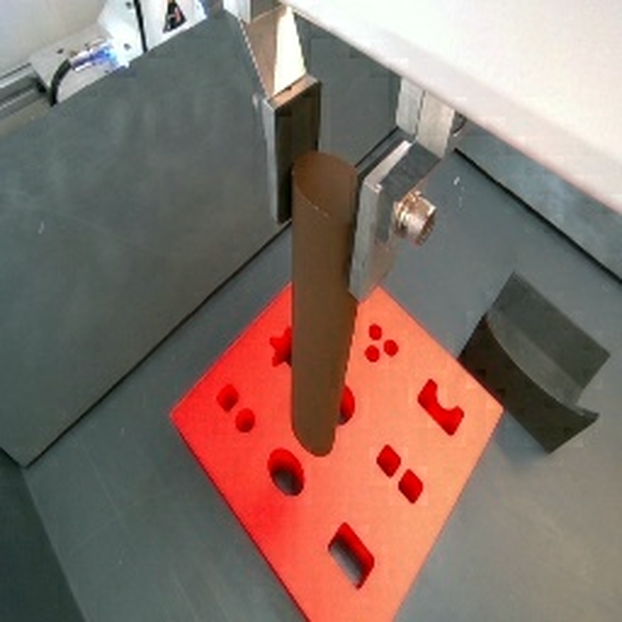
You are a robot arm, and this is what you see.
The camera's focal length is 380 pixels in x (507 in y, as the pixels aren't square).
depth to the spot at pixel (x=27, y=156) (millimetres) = 353
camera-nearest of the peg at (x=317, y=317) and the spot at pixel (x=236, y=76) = peg at (x=317, y=317)
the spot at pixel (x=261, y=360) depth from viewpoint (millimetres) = 381
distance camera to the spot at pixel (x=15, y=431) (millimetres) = 365
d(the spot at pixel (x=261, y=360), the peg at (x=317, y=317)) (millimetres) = 218
